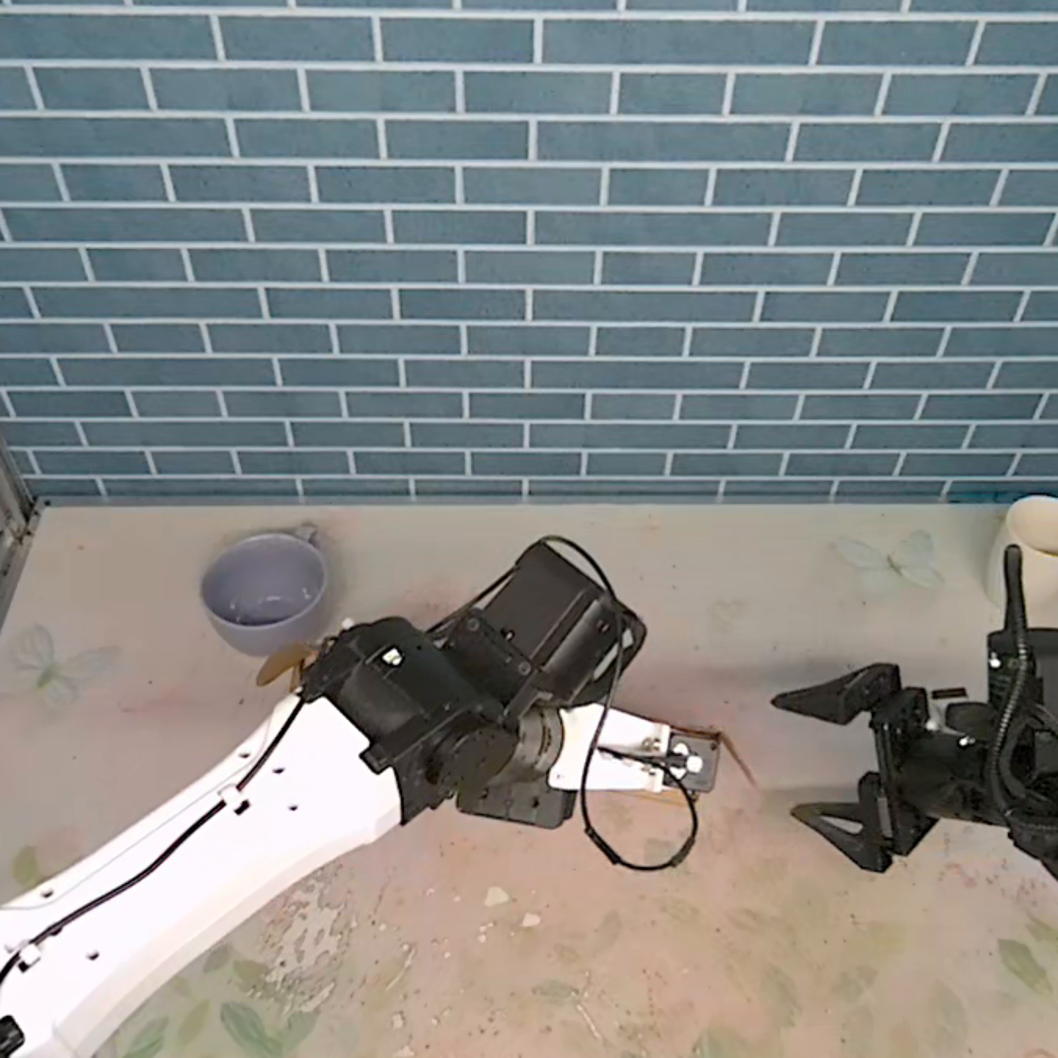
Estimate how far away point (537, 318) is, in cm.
110.1
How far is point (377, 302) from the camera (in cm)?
108.5
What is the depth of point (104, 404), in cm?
117.6
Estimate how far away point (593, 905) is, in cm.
94.5
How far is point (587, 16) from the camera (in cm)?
88.5
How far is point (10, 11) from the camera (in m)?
0.887
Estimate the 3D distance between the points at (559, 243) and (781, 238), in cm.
20.0
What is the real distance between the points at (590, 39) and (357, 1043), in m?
0.793
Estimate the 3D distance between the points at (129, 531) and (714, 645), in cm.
63.1
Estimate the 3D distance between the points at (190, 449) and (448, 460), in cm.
27.5
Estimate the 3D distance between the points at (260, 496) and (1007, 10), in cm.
84.3
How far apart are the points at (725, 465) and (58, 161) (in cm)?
70.7
